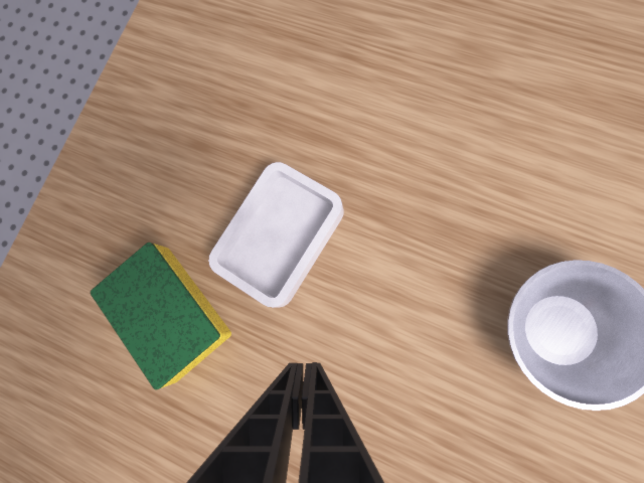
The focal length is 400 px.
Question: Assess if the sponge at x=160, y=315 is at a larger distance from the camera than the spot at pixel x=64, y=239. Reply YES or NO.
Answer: NO

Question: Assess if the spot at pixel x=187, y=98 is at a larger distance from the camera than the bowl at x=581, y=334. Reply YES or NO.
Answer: YES

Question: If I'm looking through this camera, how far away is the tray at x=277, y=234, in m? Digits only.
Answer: 0.331

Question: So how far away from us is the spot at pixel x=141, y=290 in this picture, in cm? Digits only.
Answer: 30.8

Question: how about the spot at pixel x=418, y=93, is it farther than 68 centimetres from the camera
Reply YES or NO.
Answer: NO

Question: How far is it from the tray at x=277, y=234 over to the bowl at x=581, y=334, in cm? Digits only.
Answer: 24.2

